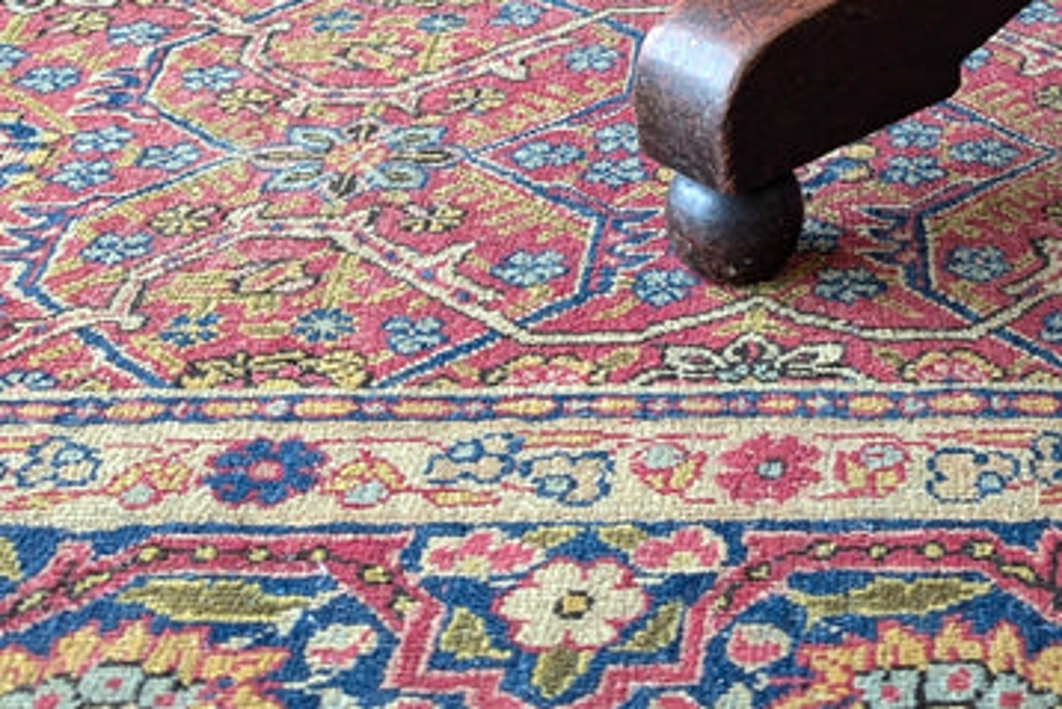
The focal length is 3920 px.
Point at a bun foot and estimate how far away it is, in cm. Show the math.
Position in the image: (734, 229)
Edge pixels: (668, 229), (799, 229)
Size in the image = 799 - 668 = 131 px
Physical size: about 3.7 cm
Distance = focal length * physical size / size in the image = 3920 * 3.7 / 131 = 110.7 cm
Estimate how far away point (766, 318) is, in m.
1.093
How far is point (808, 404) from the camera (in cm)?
105.1
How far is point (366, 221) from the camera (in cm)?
114.5
